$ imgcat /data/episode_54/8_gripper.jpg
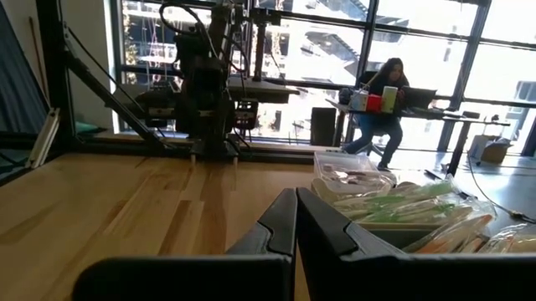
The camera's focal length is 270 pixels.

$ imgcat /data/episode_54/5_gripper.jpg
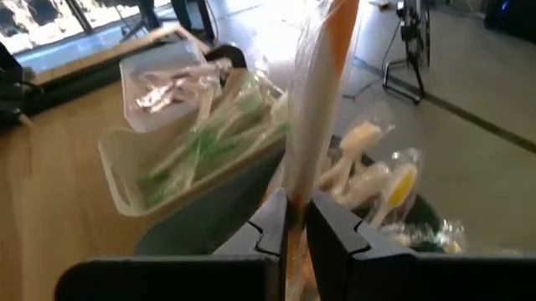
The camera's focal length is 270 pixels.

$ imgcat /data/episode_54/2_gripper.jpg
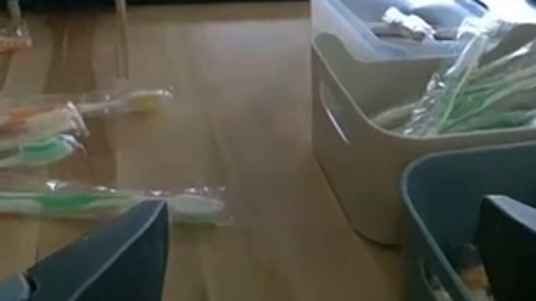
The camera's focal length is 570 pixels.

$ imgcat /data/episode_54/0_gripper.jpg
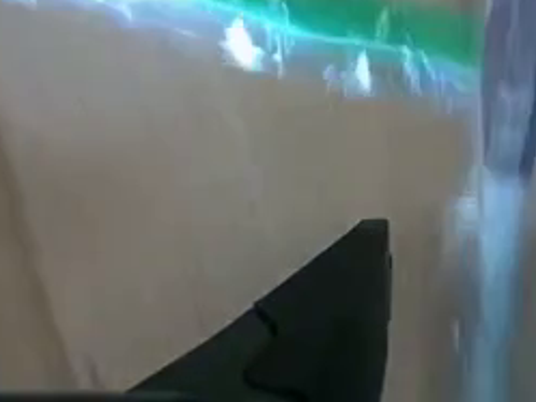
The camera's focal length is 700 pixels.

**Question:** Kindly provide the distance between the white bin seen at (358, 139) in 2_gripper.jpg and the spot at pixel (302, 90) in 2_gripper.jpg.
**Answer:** 0.19 meters.

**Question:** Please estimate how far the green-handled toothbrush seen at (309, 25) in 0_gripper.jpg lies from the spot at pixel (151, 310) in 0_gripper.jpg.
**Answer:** 0.05 meters.

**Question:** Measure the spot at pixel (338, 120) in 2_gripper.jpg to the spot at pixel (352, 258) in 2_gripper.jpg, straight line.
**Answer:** 0.08 meters.

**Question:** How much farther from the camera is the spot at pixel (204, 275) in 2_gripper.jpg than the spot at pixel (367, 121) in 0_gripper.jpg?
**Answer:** 0.19 meters.

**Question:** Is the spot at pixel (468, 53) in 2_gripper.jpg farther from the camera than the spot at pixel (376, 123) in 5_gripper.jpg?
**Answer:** Yes.

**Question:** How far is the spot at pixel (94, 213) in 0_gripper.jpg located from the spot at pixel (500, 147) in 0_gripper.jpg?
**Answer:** 0.07 meters.

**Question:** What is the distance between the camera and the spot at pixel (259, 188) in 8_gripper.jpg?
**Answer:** 0.58 meters.

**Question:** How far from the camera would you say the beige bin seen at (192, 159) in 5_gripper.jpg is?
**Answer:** 0.30 meters.

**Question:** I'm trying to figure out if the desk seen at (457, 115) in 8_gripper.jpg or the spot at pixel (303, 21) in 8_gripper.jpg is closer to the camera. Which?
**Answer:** The desk seen at (457, 115) in 8_gripper.jpg.

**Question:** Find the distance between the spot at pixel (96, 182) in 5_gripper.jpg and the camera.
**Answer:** 0.36 meters.

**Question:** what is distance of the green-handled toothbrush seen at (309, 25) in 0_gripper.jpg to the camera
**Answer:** 0.12 meters.

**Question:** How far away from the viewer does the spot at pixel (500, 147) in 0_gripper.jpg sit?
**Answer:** 0.12 meters.

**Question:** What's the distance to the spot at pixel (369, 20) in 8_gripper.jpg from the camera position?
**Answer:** 3.39 meters.

